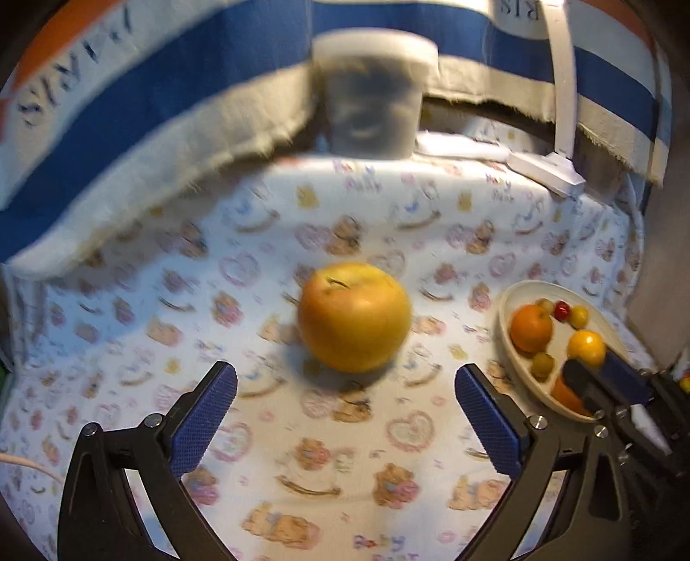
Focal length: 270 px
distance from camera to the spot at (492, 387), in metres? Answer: About 0.083 m
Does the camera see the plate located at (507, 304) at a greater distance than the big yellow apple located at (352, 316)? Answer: Yes
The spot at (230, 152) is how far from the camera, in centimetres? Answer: About 14.1 cm
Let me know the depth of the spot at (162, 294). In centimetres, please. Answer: About 22.0 cm
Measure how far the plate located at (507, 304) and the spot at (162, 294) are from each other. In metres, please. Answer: About 0.356 m
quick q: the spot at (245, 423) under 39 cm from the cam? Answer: Yes
